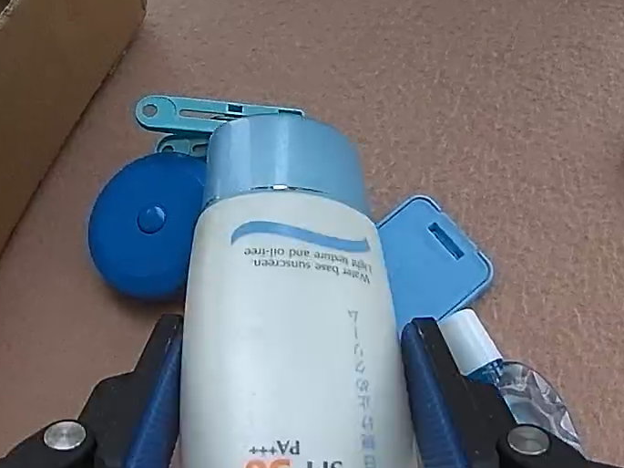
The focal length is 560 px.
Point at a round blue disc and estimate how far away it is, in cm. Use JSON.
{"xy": [143, 215], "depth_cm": 17.6}
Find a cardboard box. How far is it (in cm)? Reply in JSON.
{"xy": [1, 26], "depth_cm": 15.6}
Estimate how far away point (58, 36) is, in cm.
18.4
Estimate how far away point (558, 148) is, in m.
0.172
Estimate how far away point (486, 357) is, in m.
0.138
